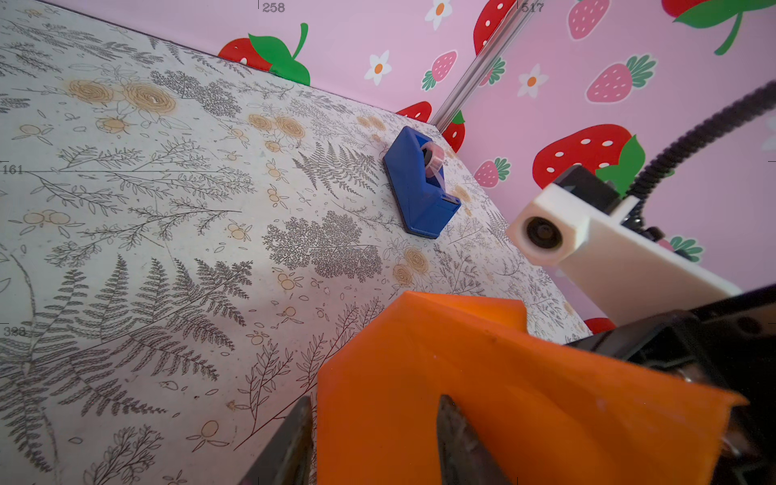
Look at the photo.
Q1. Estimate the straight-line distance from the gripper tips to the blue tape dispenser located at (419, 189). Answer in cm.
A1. 31.4 cm.

